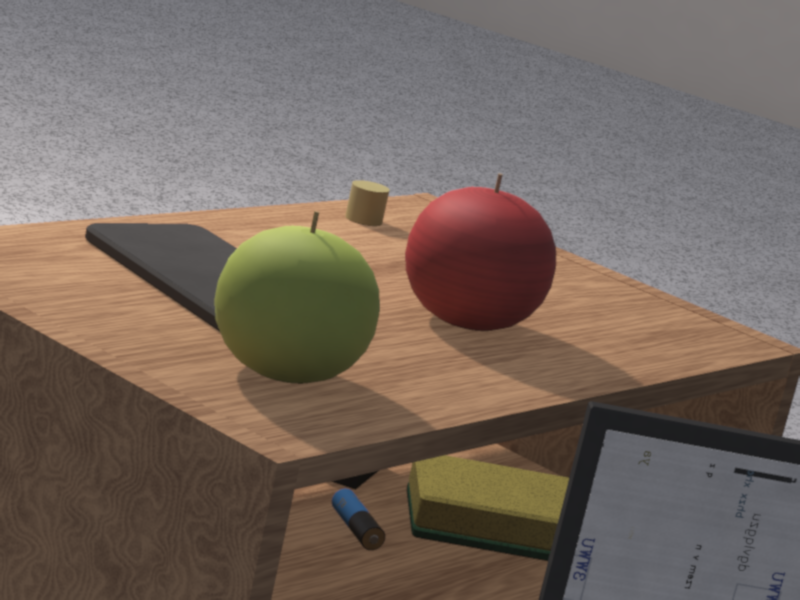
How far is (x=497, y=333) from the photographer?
1.10 metres

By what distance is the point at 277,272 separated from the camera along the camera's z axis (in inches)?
36.19

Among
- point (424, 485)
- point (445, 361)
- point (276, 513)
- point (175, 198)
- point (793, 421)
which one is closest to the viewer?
point (276, 513)

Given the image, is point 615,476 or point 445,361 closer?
point 615,476

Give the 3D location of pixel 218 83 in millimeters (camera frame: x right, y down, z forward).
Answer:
(-315, -376, 3587)

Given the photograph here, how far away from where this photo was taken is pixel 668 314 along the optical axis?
3.960 feet

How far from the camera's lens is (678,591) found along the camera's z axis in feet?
2.98

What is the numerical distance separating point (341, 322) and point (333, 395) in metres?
0.04

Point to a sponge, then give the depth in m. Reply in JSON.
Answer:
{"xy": [485, 506], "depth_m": 1.151}

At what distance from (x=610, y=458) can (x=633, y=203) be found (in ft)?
8.26

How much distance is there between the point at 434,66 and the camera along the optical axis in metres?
4.20

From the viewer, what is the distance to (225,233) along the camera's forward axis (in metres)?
1.17

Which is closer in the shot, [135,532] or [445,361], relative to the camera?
[135,532]

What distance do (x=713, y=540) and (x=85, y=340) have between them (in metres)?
0.30

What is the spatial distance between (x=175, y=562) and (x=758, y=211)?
272.8cm

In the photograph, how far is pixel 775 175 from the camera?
3860 millimetres

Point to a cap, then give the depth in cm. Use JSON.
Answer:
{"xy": [367, 203], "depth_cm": 125.0}

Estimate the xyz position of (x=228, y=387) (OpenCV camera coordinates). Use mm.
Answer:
(-77, 40, 932)

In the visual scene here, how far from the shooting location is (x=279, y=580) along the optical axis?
1.06m
